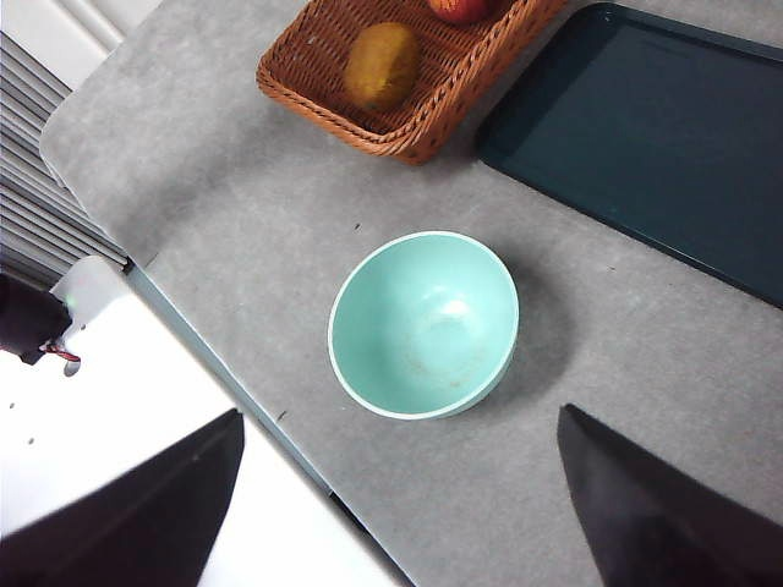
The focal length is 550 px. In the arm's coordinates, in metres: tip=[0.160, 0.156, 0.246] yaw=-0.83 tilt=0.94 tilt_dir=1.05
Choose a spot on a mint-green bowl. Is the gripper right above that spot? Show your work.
Mint-green bowl: at (425, 323)
Spot straight below the gripper: (558, 531)
Error right in the picture: about -0.070 m
Error up in the picture: about 0.132 m
Picture right, in the arm's axes = (cos(yaw), sin(yaw)) = (cos(-0.83), sin(-0.83)) = (0.675, -0.738)
Picture up, in the arm's axes = (-sin(yaw), cos(yaw)) = (0.738, 0.675)
Move = error right * picture right + error up * picture up = -0.070 * (0.675, -0.738) + 0.132 * (0.738, 0.675) = (0.050, 0.141) m
New position = tip + move = (0.160, 0.156) + (0.050, 0.141) = (0.210, 0.297) m
Length of the move = sqrt(0.050^2 + 0.141^2) = 0.150 m
Lined up (within 0.02 m)? 0.150 >= 0.02, so no
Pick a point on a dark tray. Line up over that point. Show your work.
Dark tray: at (649, 147)
Spot straight below the gripper: (558, 531)
Error right in the picture: about 0.093 m
Error up in the picture: about 0.236 m
Picture right, in the arm's axes = (cos(yaw), sin(yaw)) = (cos(-0.83), sin(-0.83)) = (0.675, -0.738)
Picture up, in the arm's axes = (-sin(yaw), cos(yaw)) = (0.738, 0.675)
Move = error right * picture right + error up * picture up = 0.093 * (0.675, -0.738) + 0.236 * (0.738, 0.675) = (0.237, 0.091) m
New position = tip + move = (0.160, 0.156) + (0.237, 0.091) = (0.397, 0.247) m
Length of the move = sqrt(0.237^2 + 0.091^2) = 0.254 m
Lined up already (within 0.02 m)? 0.254 >= 0.02, so no
